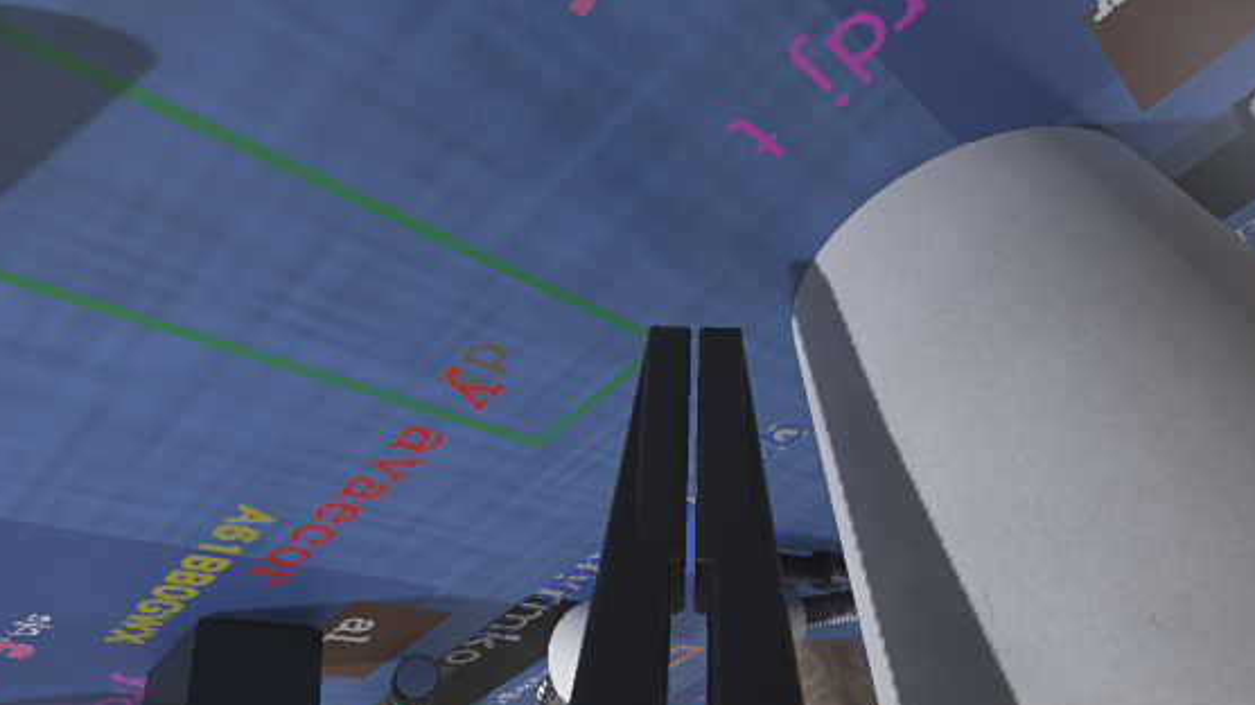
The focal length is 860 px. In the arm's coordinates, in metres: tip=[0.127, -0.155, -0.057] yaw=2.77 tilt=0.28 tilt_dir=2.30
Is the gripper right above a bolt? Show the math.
Bolt: at (815, 570)
Spot straight below the gripper: (673, 285)
Gap right in the image ~ 0.033 m
Gap up in the image ~ -0.104 m
Image right, in the arm's axes = (cos(yaw), sin(yaw)) = (cos(2.77), sin(2.77)) = (-0.932, 0.363)
Image up, in the arm's axes = (-sin(yaw), cos(yaw)) = (-0.363, -0.932)
Move = gap right * image right + gap up * image up = 0.033 * (-0.932, 0.363) + (-0.104) * (-0.363, -0.932) = (0.007, 0.109) m
Goal = tip + move = (0.127, -0.155) + (0.007, 0.109) = (0.134, -0.046) m
Distance to move = sqrt(0.007**2 + 0.109**2) = 0.109 m
Lined up (within 0.02 m)? 0.109 >= 0.02, so no
